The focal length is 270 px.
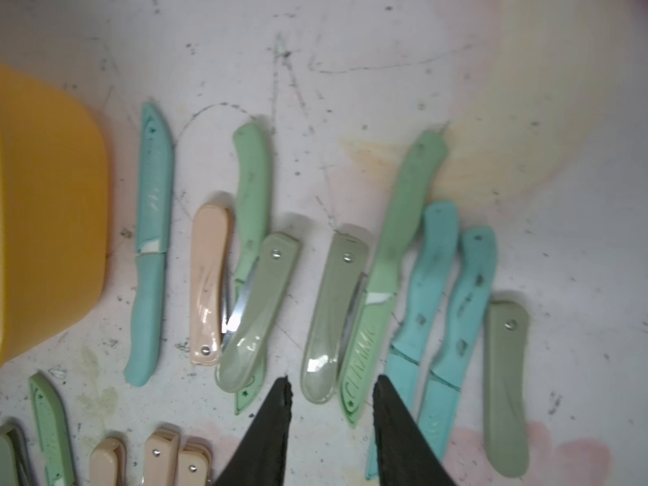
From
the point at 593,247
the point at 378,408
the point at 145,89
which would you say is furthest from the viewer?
the point at 145,89

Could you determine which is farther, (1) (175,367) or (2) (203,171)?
(1) (175,367)

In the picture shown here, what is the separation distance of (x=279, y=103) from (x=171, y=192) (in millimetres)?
85

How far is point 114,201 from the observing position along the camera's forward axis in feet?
0.589

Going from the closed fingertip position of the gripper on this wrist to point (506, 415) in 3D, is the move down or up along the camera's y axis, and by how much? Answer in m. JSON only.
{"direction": "down", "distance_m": 0.042}

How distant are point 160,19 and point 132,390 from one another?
22.9 centimetres

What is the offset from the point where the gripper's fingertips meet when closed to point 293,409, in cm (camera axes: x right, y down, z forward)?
(-1.1, -0.5, -1.8)

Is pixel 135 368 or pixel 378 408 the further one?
pixel 135 368

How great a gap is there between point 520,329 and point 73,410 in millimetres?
312

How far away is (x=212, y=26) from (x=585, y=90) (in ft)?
0.664

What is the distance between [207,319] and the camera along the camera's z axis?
0.564ft

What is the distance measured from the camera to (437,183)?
151 mm

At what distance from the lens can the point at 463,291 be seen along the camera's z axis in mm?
148

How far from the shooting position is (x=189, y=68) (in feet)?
0.527

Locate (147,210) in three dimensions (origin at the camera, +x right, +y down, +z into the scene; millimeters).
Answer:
(-109, -19, 171)

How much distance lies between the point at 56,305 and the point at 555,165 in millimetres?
279

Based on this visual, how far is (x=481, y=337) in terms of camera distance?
160 millimetres

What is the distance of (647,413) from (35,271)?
33.9 centimetres

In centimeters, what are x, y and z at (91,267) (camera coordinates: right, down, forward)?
(-14.2, 1.4, 16.9)

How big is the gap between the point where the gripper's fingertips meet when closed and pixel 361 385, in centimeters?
8.3

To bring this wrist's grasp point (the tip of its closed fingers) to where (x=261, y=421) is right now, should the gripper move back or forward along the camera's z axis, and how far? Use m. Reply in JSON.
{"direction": "back", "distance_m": 0.025}

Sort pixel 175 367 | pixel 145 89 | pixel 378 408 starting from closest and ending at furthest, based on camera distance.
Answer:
pixel 378 408 → pixel 145 89 → pixel 175 367

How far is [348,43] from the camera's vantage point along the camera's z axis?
0.483 feet

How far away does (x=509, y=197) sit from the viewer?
0.147 meters

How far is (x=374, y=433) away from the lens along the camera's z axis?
7.0cm

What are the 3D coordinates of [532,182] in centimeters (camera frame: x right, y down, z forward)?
(11.3, -3.0, 14.5)

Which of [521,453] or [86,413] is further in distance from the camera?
[86,413]
